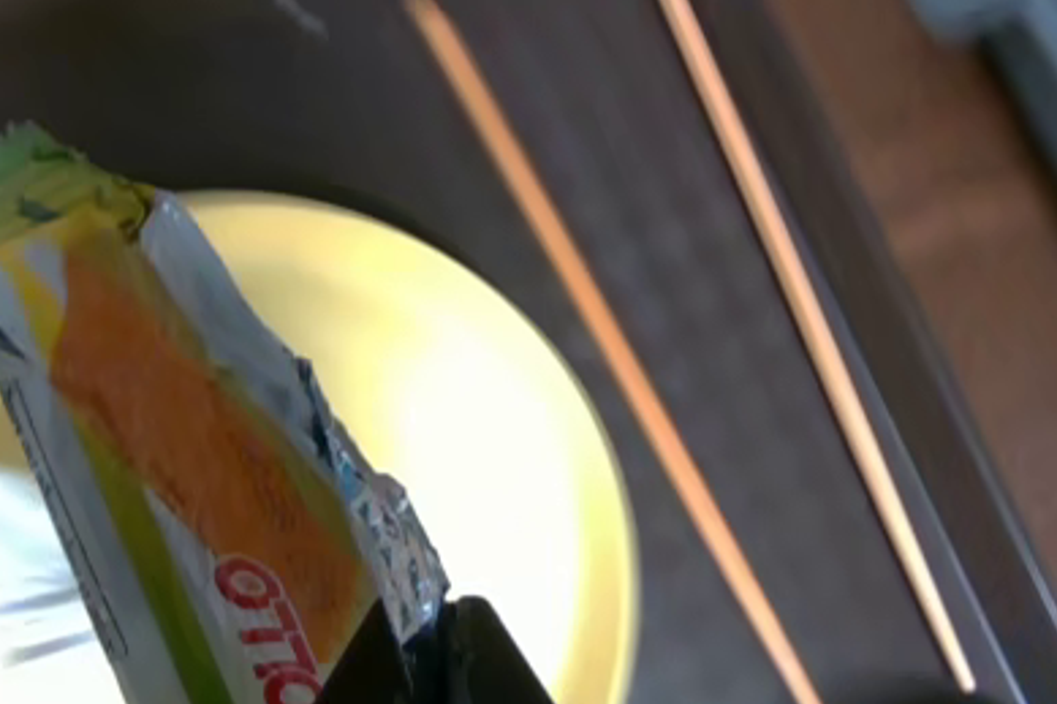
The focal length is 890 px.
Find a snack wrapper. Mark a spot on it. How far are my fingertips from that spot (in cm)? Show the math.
Where the fingertips would meet: pixel (412, 639), depth: about 9.5 cm
Snack wrapper: pixel (243, 534), depth: about 9.8 cm
Ahead = object depth - fingertip depth = 9.8 - 9.5 = 0.3 cm
Right of the fingertips: about -1.9 cm
Down from the fingertips: about -1.1 cm
Distance = sqrt(ahead^2 + right^2 + down^2) = sqrt(0.3^2 + (-1.9)^2 + (-1.1)^2) = 2.2 cm
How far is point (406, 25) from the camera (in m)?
0.252
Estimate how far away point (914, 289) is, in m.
0.269
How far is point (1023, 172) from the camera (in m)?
0.282
